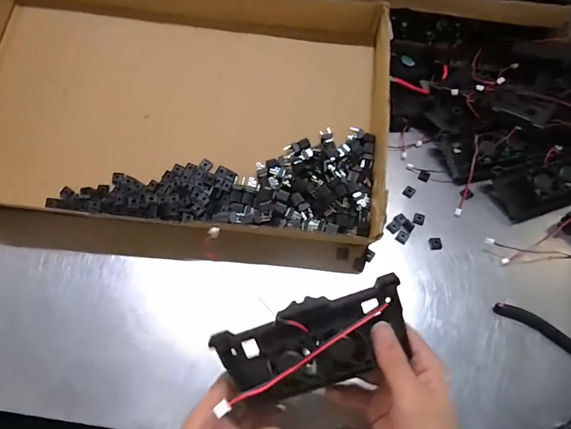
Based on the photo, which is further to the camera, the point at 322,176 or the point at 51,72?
the point at 51,72

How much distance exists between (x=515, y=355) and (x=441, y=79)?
1.285ft

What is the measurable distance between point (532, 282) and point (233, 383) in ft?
1.163

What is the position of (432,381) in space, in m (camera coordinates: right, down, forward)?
(0.109, 0.124, 0.290)

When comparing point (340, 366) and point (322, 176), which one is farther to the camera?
point (322, 176)

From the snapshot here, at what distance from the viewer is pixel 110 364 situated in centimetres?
39.2

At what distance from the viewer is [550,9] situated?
55.5 cm

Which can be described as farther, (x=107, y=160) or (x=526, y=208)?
(x=107, y=160)

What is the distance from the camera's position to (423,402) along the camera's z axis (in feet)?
0.913

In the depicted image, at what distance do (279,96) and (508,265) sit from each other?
394 millimetres

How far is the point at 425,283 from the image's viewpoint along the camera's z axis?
44.0 cm

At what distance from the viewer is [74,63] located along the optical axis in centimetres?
54.8

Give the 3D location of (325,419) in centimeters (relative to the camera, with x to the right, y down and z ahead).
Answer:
(3.9, 20.0, 38.2)

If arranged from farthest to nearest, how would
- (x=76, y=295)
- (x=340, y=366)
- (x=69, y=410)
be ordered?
(x=76, y=295)
(x=69, y=410)
(x=340, y=366)

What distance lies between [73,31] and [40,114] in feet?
0.403

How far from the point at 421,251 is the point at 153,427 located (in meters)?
0.335

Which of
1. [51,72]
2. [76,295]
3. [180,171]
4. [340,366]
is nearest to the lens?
[340,366]

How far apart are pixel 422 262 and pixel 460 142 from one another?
0.616ft

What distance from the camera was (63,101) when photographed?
550 mm

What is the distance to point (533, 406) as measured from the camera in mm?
373

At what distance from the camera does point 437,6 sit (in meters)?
0.569

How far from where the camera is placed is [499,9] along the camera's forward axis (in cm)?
55.1

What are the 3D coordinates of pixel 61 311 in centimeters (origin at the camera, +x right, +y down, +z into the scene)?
(-24.0, 10.4, 41.9)
